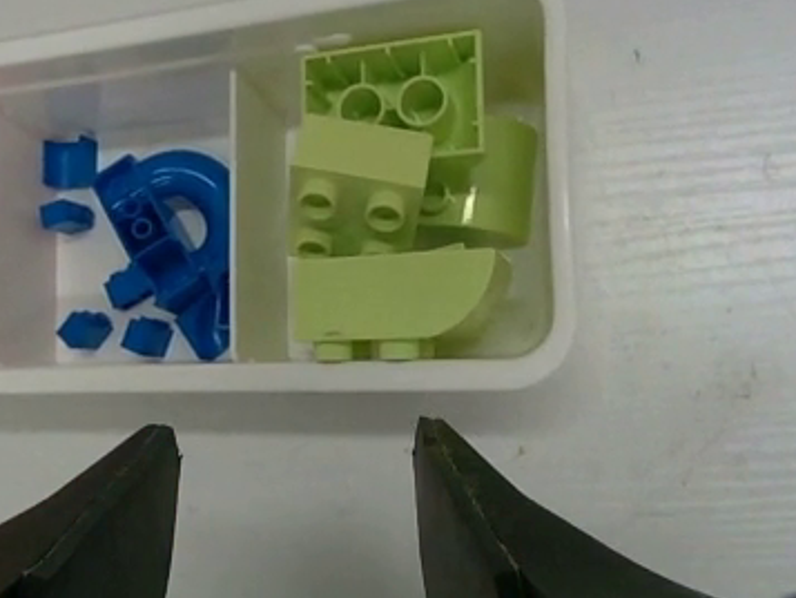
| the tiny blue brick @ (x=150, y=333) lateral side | left |
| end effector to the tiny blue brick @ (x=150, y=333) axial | 3.8 inches |
